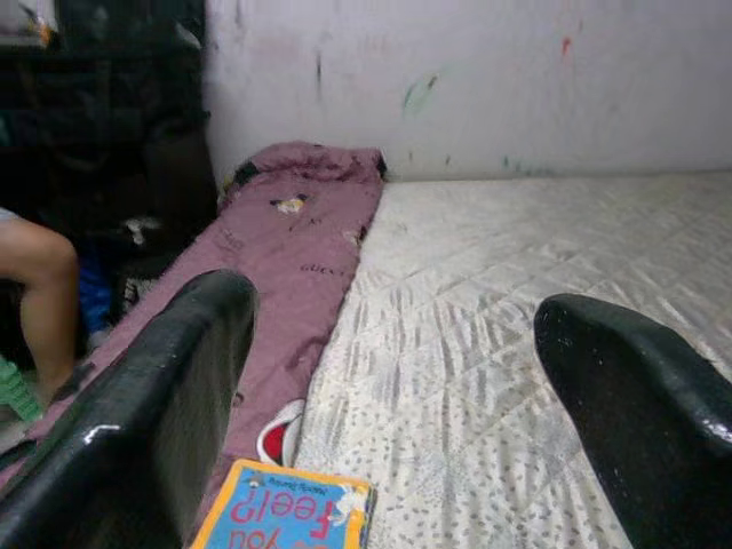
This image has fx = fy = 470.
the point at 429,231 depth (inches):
45.0
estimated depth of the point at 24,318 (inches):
41.7
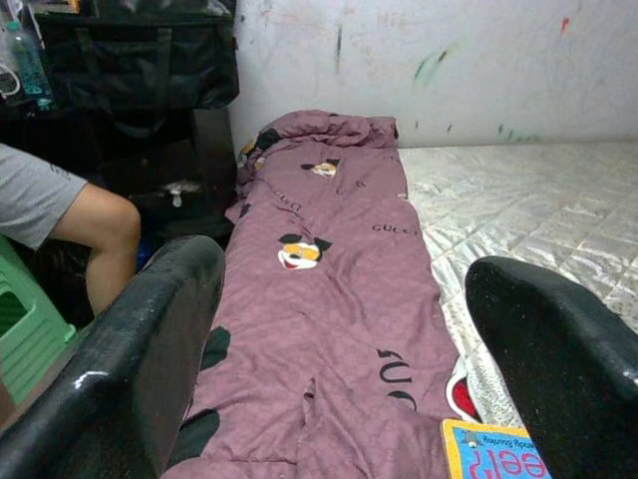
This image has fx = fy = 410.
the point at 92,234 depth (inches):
35.2
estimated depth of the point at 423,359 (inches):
21.9
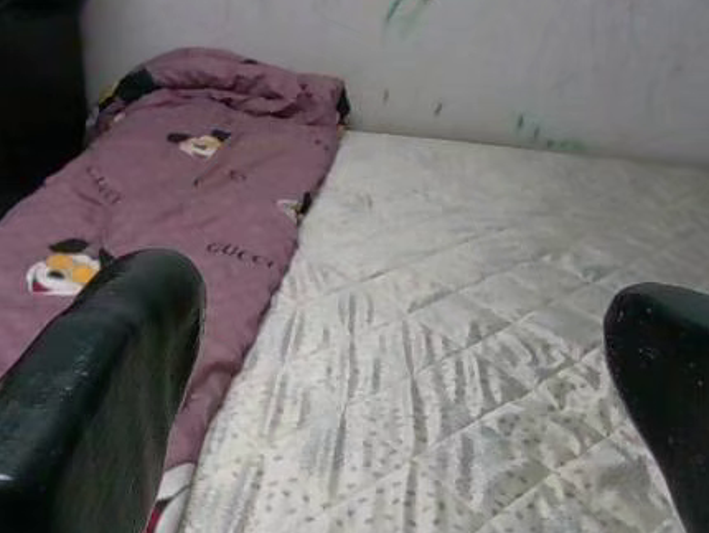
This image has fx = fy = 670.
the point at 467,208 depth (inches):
45.3
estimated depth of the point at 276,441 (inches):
25.1
